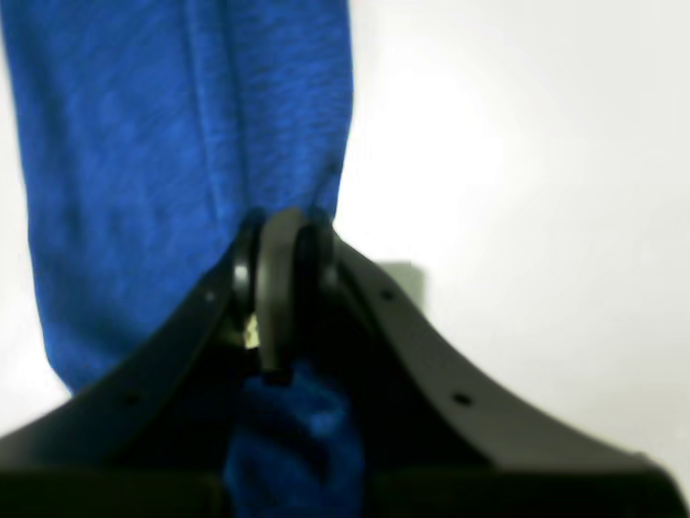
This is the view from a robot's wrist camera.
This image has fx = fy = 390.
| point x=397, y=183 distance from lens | 11.1 cm |
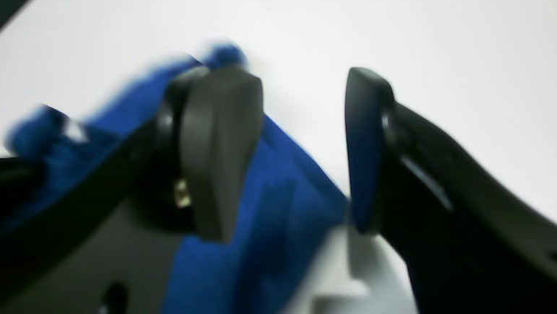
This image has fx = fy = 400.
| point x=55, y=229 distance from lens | 6.6 cm |
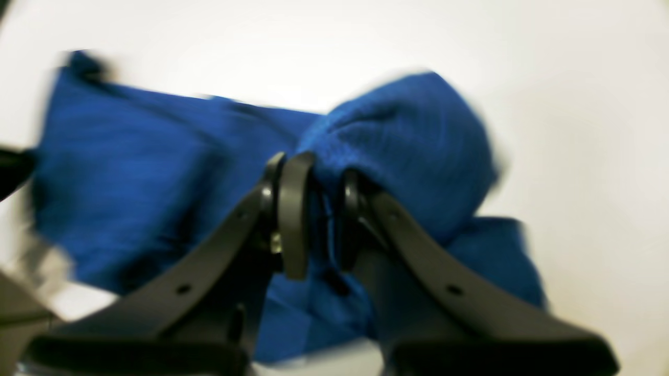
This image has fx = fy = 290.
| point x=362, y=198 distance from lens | 9.0 cm |
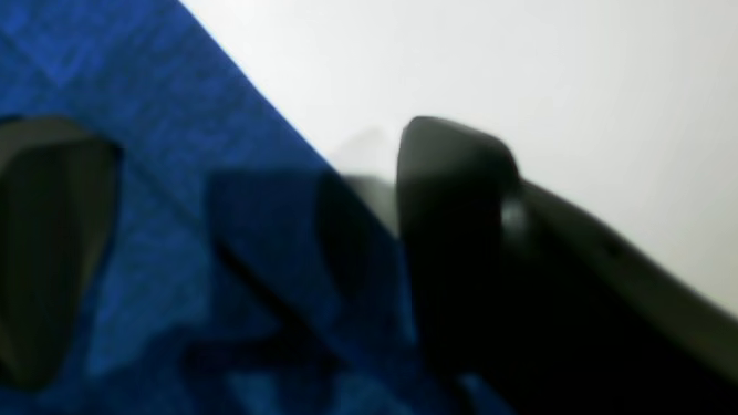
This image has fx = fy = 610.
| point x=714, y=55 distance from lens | 13.9 cm |
